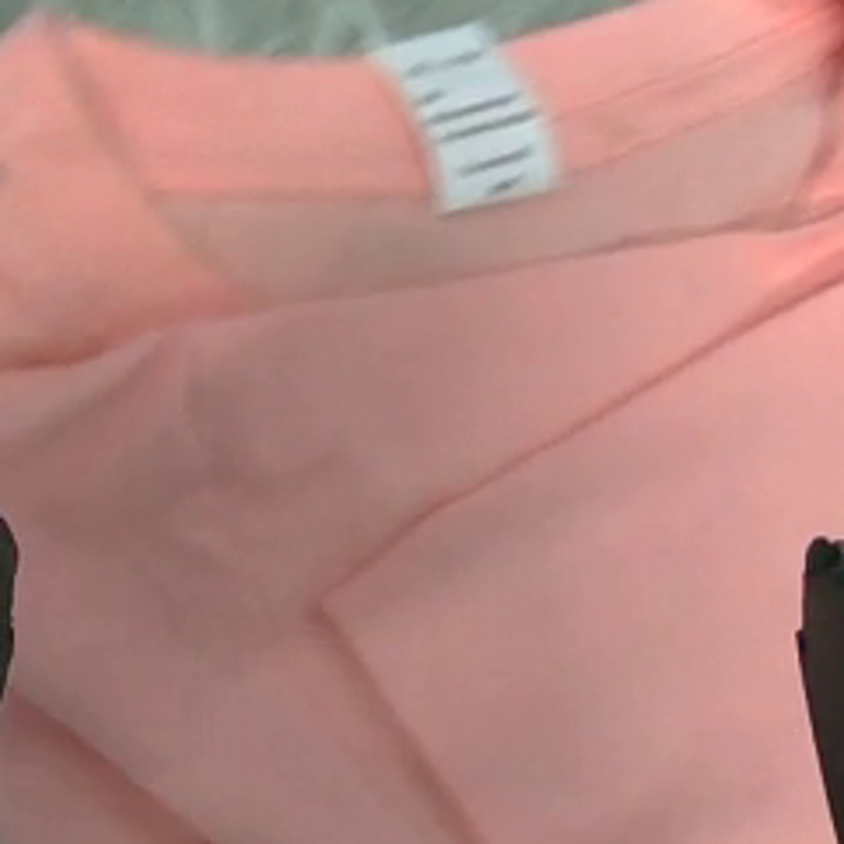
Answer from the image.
1. Tell me the coordinates of the white label in the camera's frame of reference, where the axes are x right, y up, z backward, in inches.
[0.2, 1.9, -10.0]
